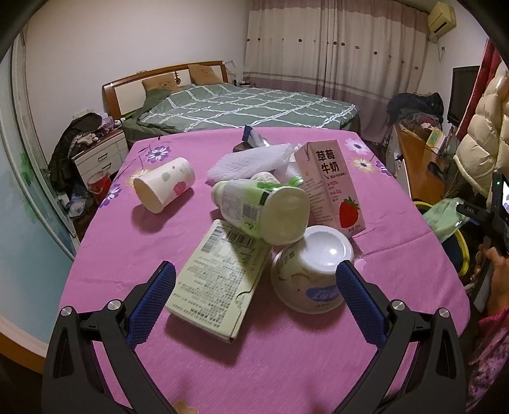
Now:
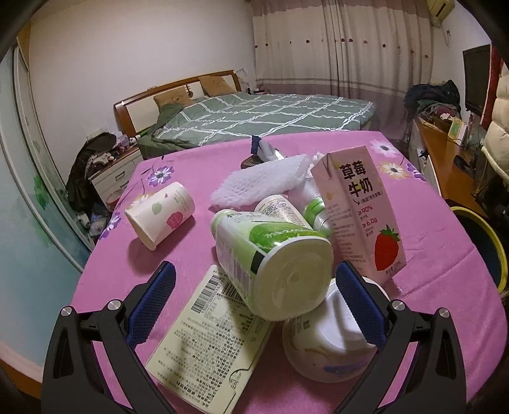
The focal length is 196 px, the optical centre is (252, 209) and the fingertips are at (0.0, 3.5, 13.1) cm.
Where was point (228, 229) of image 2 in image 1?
[236, 185]
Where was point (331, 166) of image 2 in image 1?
[309, 151]
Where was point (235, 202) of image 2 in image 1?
[230, 177]
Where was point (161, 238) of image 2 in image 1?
[168, 201]
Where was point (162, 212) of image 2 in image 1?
[170, 180]
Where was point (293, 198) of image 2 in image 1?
[278, 175]
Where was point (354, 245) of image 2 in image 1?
[324, 208]
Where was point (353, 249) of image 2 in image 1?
[323, 211]
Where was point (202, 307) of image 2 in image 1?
[210, 249]
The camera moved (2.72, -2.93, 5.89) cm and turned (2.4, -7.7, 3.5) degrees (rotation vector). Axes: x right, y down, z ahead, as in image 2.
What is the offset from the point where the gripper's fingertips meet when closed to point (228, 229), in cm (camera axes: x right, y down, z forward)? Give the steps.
In image 1: (236, 185)
Lens distortion: small
Corrected for the turn = (236, 185) rotated by (-2.4, 7.7, -3.5) degrees = (261, 194)
Parallax in y = 194 − 229 = -35 px
Pixels from centre = 194 − 209 = -15 px
Depth = (focal length × move down − pixels from centre × move ahead) ÷ parallax = (196 × (-2.93) − (-15) × 5.89) ÷ (-35) = (-574.28 − (-88.35)) ÷ (-35) = -485.93 ÷ (-35) = 13.9 cm
Right of the camera = (x − centre x) × depth ÷ focal length = (228 − 252) × 13.9 ÷ 196 = -1.7 cm
Down from the camera = (y − centre y) × depth ÷ focal length = (229 − 209) × 13.9 ÷ 196 = 1.4 cm
Offset = (right, down, depth) − fingertips = (-1.7, 1.4, 13.9) − (0.0, 3.5, 13.1) = (-1.7, -2.1, 0.8) cm
Would the fingertips close on that exact spot? maybe
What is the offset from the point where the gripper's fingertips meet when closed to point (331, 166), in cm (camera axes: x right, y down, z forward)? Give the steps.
In image 1: (309, 151)
Lens distortion: too large to triangulate
Depth ≈ 14.9 cm
Right of the camera ≈ 6.5 cm
Down from the camera ≈ -3.5 cm
Offset = (right, down, depth) − fingertips = (6.5, -3.5, 14.9) − (0.0, 3.5, 13.1) = (6.5, -7.0, 1.8) cm
Would the fingertips close on that exact spot? no
